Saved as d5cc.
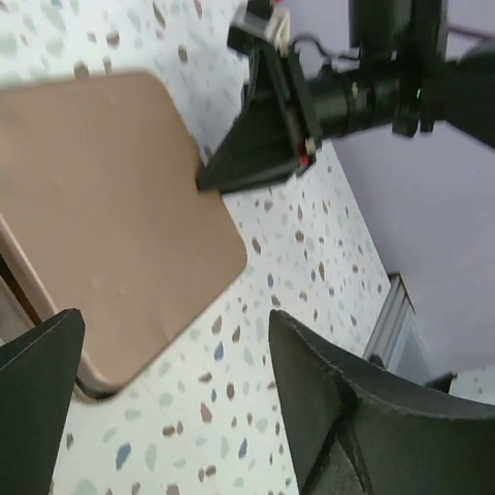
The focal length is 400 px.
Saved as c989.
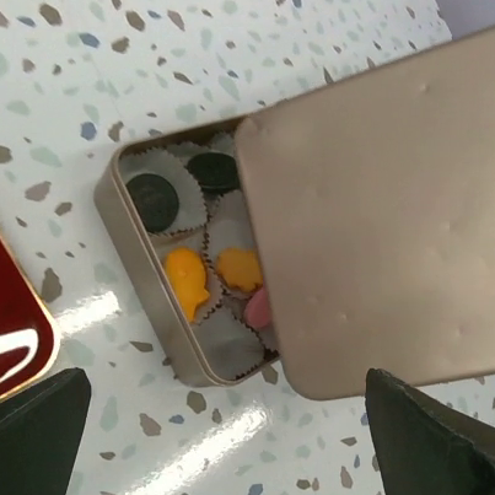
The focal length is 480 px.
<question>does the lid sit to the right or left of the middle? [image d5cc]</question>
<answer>Left.</answer>
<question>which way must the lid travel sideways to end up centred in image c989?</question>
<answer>Left.</answer>
